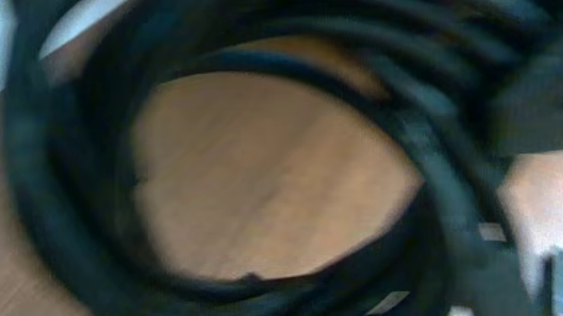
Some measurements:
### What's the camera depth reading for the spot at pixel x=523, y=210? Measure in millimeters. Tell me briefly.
Roughly 626 millimetres from the viewpoint.

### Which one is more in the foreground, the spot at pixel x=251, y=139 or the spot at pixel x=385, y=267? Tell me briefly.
The spot at pixel x=385, y=267 is closer to the camera.

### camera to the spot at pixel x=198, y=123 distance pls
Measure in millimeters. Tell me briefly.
It's about 656 millimetres away.

